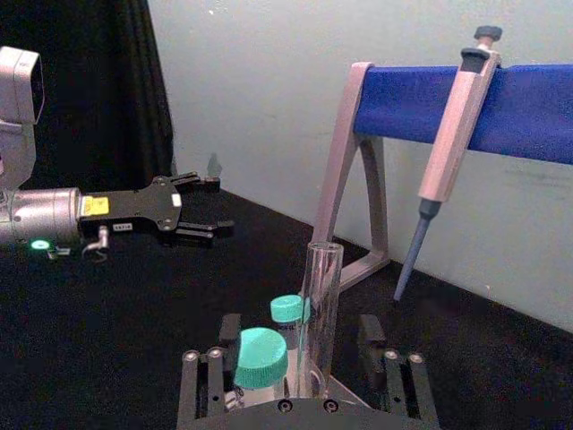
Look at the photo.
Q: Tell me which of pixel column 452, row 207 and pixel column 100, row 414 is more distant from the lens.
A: pixel column 452, row 207
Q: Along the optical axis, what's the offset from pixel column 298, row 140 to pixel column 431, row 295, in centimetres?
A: -18.0
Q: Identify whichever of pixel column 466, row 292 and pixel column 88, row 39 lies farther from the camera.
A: pixel column 88, row 39
